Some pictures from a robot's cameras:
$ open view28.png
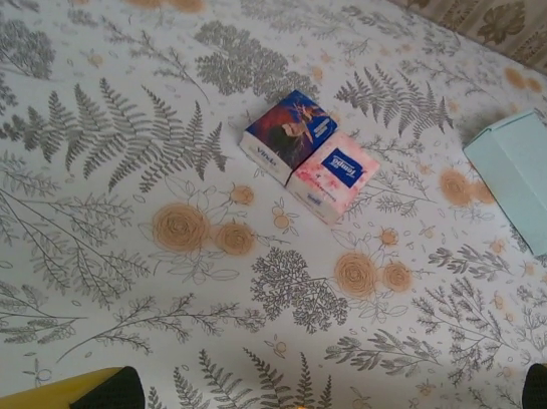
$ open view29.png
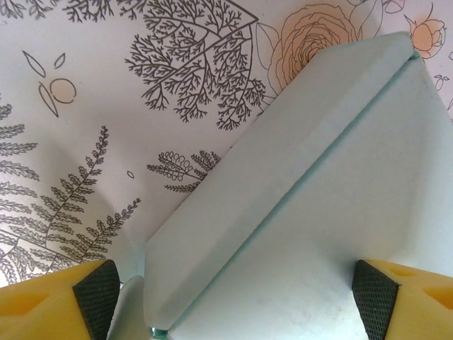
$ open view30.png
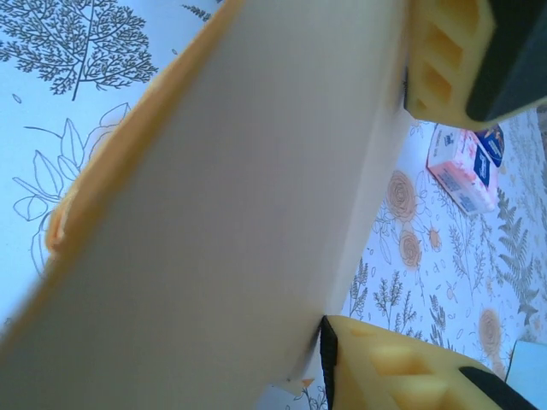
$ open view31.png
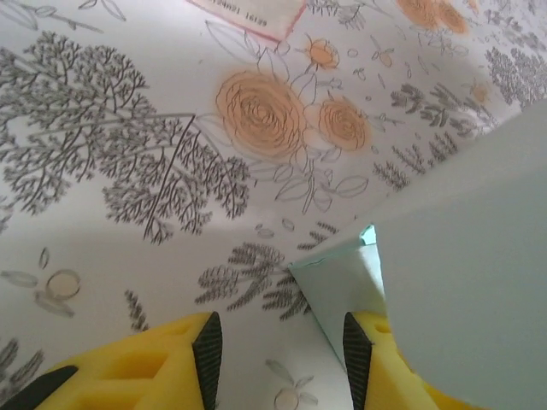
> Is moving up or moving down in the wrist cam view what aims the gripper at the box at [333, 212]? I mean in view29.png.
Move up in the image.
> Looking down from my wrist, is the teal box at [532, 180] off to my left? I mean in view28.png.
No
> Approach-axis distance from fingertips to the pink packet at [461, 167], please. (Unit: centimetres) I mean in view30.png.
About 18.7 cm, forward only.
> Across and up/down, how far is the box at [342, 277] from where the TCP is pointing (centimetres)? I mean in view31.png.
Translate 1.7 cm right and 1.3 cm up.
